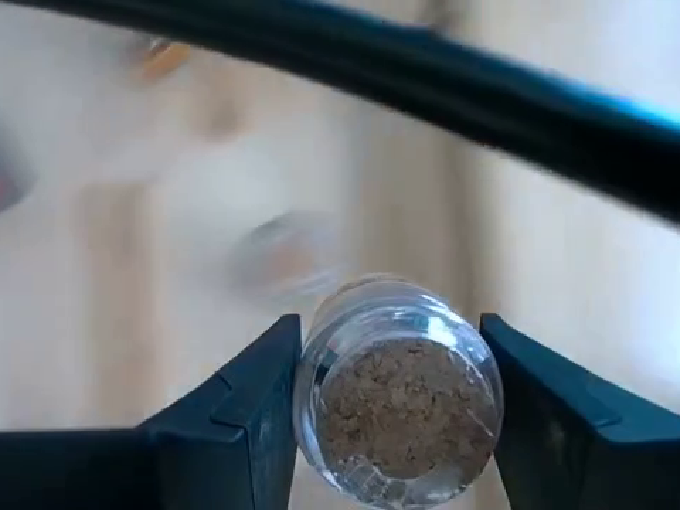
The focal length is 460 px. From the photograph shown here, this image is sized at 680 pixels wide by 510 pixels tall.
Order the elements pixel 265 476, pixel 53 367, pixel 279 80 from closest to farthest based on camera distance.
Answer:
pixel 265 476 → pixel 53 367 → pixel 279 80

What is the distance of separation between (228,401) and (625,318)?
0.231 metres

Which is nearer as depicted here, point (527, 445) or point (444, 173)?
point (527, 445)

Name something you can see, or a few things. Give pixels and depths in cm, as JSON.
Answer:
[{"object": "small jar", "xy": [397, 386], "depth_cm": 7.4}]

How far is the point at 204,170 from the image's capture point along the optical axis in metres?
0.249

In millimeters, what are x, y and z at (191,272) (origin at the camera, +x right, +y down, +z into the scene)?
(-79, 9, 244)

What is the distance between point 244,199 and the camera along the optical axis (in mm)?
251

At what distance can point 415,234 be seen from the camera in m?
0.264

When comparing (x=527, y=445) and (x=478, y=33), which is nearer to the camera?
(x=527, y=445)

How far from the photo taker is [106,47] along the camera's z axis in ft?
0.810

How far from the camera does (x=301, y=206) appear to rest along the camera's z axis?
25.5 cm

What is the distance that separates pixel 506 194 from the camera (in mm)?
226

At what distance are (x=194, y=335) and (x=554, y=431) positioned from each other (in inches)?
8.12

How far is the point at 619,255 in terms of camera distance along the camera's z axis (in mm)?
233

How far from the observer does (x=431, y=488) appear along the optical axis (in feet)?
0.248

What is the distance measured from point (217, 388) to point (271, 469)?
1.6 centimetres

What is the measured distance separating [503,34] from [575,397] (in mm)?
220

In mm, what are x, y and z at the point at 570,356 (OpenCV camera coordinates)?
(113, 50, 224)
